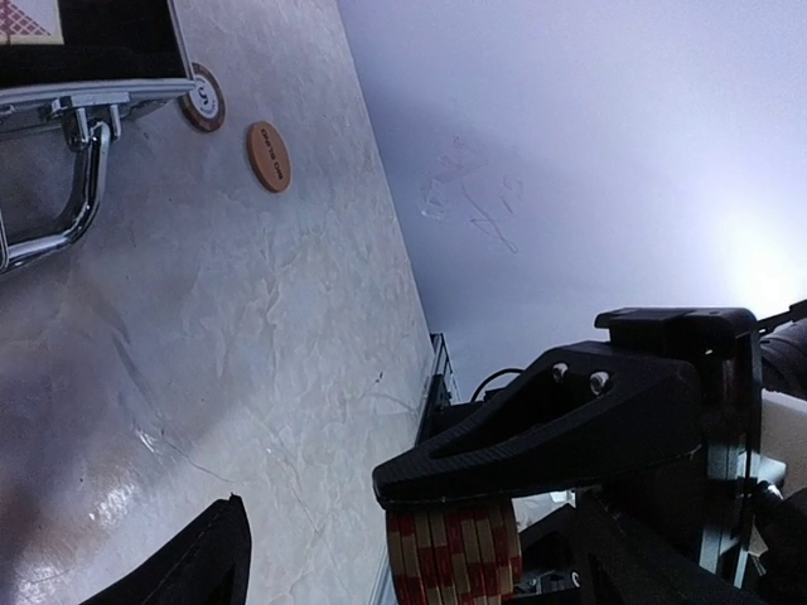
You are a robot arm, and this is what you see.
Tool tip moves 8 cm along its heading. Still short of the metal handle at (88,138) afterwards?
no
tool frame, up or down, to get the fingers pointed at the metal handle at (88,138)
up
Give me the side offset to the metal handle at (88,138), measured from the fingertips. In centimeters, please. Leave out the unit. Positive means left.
9.1
